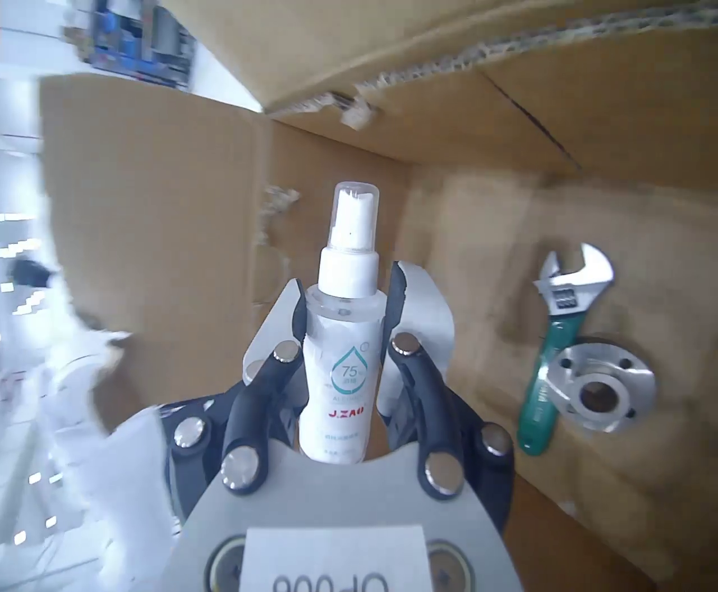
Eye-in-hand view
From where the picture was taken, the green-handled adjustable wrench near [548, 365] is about 16.9 cm away.
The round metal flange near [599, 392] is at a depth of 15.2 cm.
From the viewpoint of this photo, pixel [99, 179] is 15.8 cm away.
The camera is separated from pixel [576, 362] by 15.7 cm.
